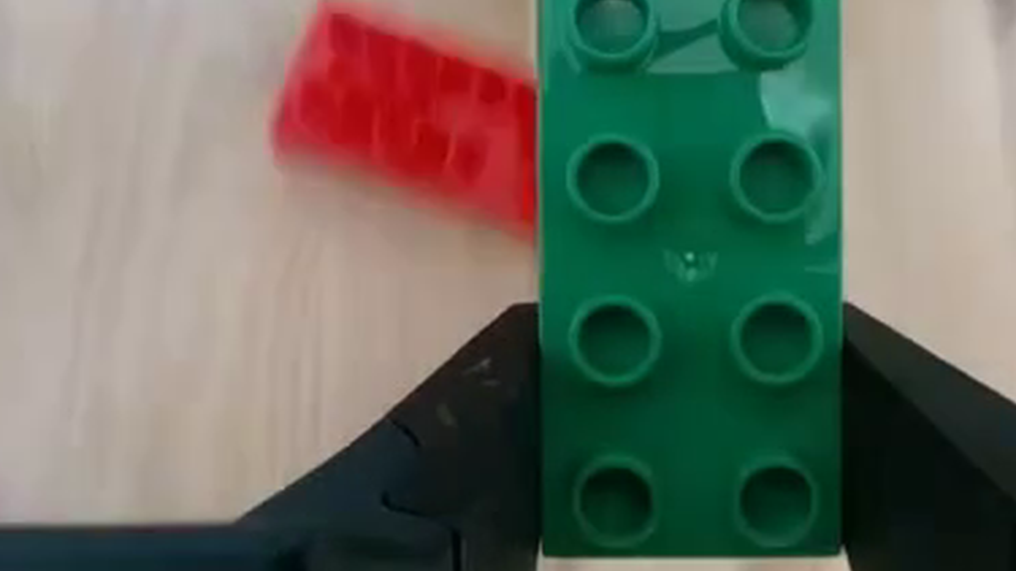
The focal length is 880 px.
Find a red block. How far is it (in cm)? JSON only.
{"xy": [399, 106], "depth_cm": 17.4}
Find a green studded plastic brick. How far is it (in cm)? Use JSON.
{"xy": [686, 33], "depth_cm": 8.8}
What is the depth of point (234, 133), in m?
0.18
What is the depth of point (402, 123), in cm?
17.3
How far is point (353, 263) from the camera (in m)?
0.18
